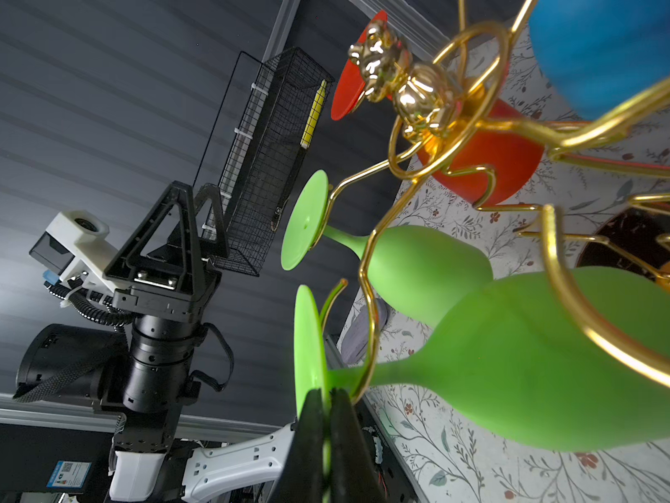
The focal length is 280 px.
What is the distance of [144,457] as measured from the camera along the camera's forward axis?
1.127 ft

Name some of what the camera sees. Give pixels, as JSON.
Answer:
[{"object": "wine glass rack", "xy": [411, 99]}, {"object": "green wine glass", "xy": [529, 361]}]

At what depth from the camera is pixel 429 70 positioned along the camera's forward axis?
0.115m

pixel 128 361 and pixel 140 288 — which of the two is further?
pixel 128 361

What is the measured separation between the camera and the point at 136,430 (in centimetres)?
27.6

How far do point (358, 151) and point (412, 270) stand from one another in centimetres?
53.0

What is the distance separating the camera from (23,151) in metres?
0.482

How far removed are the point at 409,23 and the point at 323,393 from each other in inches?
31.06

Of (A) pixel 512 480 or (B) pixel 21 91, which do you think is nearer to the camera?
(A) pixel 512 480

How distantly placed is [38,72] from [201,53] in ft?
0.889

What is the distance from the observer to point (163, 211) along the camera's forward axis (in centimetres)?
20.5

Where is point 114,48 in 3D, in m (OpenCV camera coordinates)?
(-0.400, -0.345, 0.493)

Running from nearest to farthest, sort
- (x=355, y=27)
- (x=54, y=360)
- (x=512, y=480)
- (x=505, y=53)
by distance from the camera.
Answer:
(x=505, y=53) < (x=54, y=360) < (x=512, y=480) < (x=355, y=27)

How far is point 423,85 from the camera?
11.6 cm

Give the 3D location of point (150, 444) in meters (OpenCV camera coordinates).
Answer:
(-0.195, 0.191, 0.297)

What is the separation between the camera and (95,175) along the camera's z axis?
52.6 cm

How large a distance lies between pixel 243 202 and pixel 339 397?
22.82 inches

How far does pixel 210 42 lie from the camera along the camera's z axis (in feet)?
1.773
